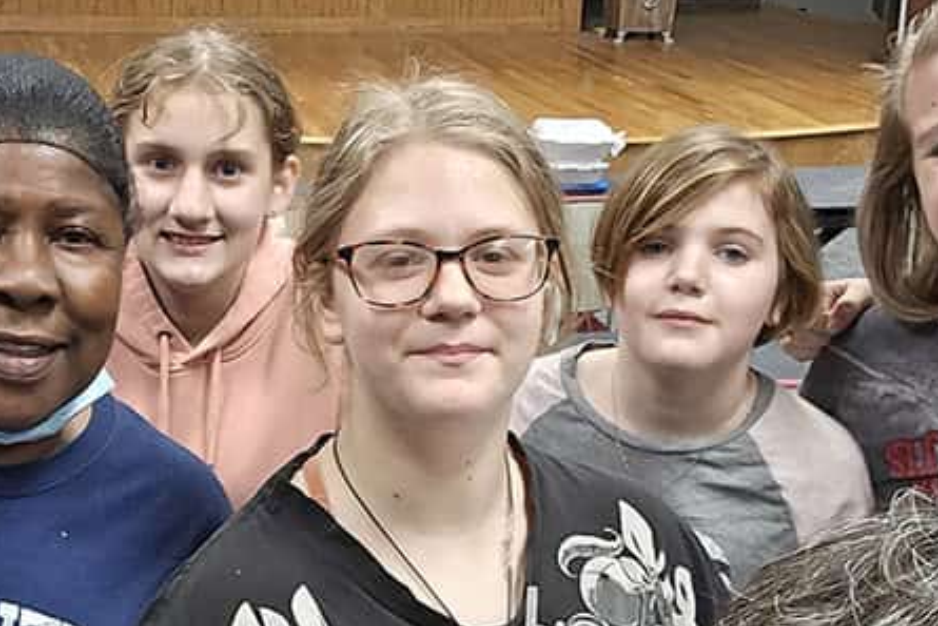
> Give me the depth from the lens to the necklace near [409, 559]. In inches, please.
roughly 55.5 inches
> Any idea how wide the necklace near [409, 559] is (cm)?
roughly 13.2 centimetres
